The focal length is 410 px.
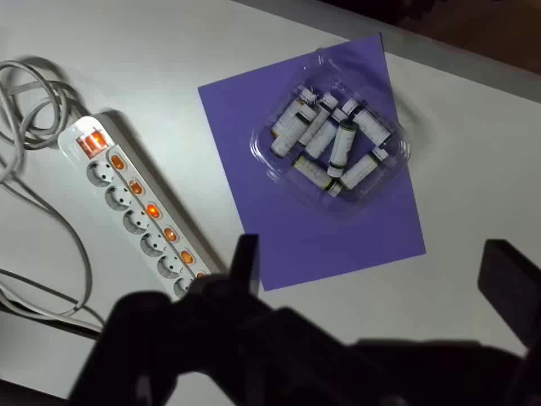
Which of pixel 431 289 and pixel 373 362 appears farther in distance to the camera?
pixel 431 289

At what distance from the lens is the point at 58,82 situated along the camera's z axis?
2.006 ft

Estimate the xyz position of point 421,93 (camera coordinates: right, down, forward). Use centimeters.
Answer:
(20.8, -15.0, 55.6)

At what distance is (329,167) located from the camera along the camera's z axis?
575mm

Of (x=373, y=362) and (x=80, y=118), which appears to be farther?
(x=80, y=118)

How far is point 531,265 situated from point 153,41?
565 mm

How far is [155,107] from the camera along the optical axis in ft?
1.981

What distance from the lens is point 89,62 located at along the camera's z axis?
59.8 centimetres

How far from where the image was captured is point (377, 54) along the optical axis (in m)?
0.548

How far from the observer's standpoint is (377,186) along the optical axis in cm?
58.9

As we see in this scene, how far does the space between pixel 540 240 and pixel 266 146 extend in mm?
432

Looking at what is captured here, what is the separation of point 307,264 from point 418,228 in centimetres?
17.8

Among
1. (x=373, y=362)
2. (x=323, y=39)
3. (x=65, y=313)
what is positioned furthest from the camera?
(x=65, y=313)

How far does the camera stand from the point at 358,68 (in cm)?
55.5

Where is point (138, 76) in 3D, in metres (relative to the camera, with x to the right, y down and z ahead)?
(-0.185, -0.178, 0.594)

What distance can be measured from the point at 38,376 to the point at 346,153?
67.6cm

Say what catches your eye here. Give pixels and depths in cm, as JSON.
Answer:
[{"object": "bench", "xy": [495, 163], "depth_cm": 57.1}, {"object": "purple sheet", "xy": [326, 243], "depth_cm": 63.0}, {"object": "adapter", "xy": [143, 213], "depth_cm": 61.7}]

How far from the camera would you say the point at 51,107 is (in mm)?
622
